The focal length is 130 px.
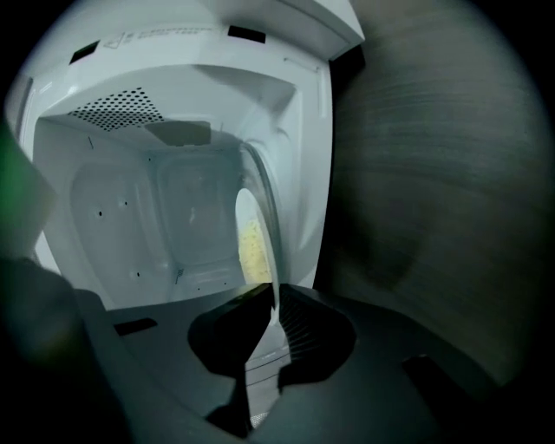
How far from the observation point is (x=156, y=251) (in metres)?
0.254

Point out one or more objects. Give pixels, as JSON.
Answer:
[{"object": "plate", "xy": [254, 220]}, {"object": "food", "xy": [252, 252]}]
